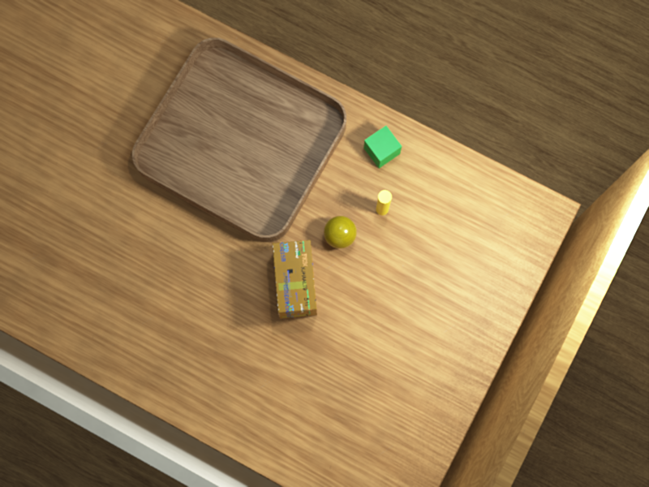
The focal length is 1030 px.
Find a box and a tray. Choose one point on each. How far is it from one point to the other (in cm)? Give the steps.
Box: pixel (294, 279), depth: about 172.2 cm
Tray: pixel (240, 139), depth: about 184.6 cm
Difference across the image: about 26.6 cm
Depth difference = 184.6 - 172.2 = 12.4 cm
Total distance = sqrt(difference across the image^2 + depth difference^2) = sqrt(26.6^2 + 12.4^2) = 29.3 cm
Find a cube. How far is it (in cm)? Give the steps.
Position in the image: (382, 147)
Edges: (373, 134), (391, 159)
Apparent span = sqrt((391 - 373)^2 + (159 - 134)^2) = 31 px
Real span: about 5.4 cm
Depth = focal length * real span / apparent span = 1030 * 5.4 / 31 = 179.4 cm
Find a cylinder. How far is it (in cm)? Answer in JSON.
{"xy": [383, 202], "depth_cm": 173.4}
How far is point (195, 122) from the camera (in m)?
1.852
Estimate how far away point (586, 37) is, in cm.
263.1
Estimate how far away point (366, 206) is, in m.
1.823
